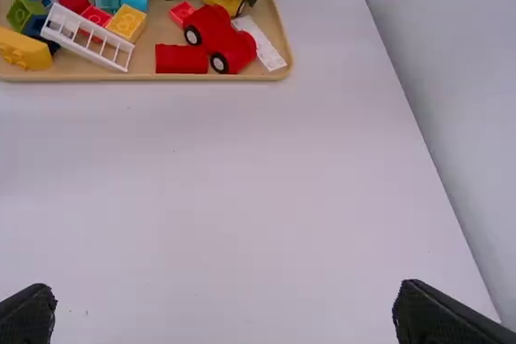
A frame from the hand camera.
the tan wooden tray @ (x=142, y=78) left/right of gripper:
left
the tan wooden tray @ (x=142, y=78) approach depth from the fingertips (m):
0.361
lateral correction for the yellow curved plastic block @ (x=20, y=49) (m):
left by 0.219
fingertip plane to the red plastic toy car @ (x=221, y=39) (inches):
16.0
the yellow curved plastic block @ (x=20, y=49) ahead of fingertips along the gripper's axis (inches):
12.7
